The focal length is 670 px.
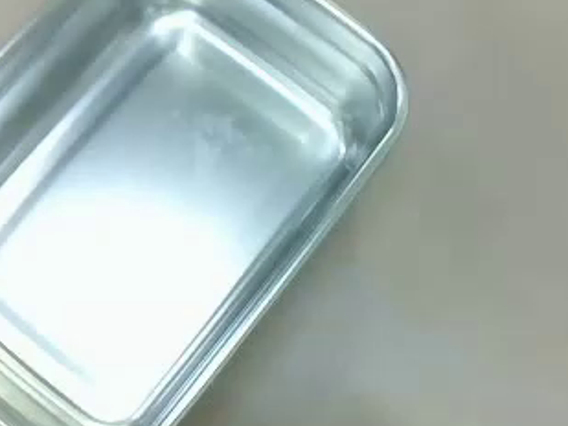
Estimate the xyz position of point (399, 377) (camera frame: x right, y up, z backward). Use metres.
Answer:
(0.047, -0.066, -0.259)

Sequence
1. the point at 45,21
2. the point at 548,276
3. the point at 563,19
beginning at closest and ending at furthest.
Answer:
the point at 45,21
the point at 548,276
the point at 563,19

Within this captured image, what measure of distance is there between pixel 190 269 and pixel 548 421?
165mm

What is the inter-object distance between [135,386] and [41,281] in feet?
0.18

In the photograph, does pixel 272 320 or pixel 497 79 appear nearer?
pixel 272 320

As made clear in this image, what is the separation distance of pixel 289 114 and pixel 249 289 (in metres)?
0.08

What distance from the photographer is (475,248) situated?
27.6 cm

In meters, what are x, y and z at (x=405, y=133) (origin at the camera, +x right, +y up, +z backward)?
(0.052, 0.035, -0.285)

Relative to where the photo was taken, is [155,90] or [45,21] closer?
[45,21]

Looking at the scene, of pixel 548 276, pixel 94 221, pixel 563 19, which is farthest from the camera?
pixel 563 19

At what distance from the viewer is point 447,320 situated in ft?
0.88

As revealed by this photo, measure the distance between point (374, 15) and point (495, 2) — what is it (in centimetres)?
6.5

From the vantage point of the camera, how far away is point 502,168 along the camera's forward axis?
28.7 centimetres

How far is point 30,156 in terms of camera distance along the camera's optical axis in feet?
0.86

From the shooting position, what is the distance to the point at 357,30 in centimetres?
23.7

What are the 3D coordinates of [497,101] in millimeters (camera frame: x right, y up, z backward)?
(98, 52, -295)

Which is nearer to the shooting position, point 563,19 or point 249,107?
point 249,107

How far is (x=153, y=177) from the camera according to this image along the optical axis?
0.27 metres

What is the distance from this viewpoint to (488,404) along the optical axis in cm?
26.1

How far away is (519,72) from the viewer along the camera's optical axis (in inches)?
11.84

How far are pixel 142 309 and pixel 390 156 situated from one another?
0.396ft

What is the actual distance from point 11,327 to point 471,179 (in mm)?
202

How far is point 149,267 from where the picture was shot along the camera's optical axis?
10.08 inches
